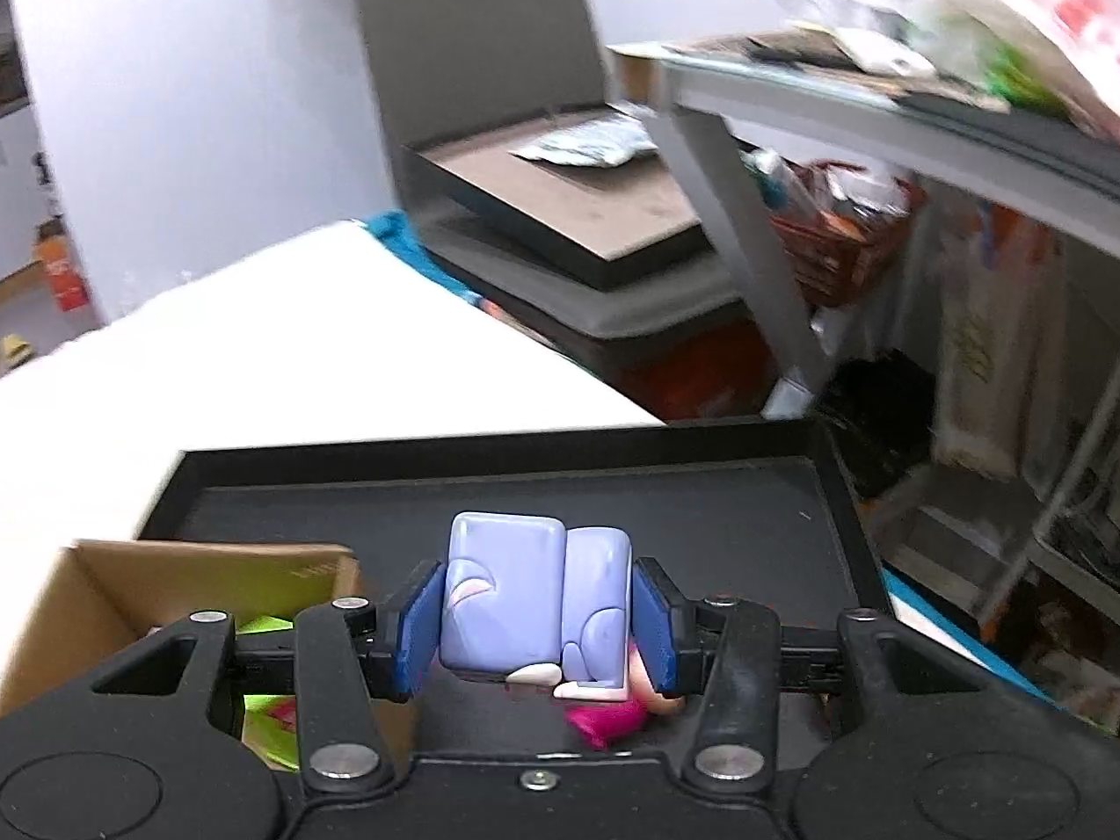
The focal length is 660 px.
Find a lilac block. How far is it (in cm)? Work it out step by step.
Position in the image: (503, 594)
Edges: (498, 675), (507, 514)
Size in the image = √((507 - 498)² + (675 - 514)²) = 161 px
True size ≈ 3.3 cm
Depth = focal length × true size / size in the image = 660 × 3.3 / 161 = 13.5 cm
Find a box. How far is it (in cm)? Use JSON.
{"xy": [107, 590], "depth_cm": 25.9}
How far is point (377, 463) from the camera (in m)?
0.39
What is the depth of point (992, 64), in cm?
26.3
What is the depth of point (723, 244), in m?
0.50
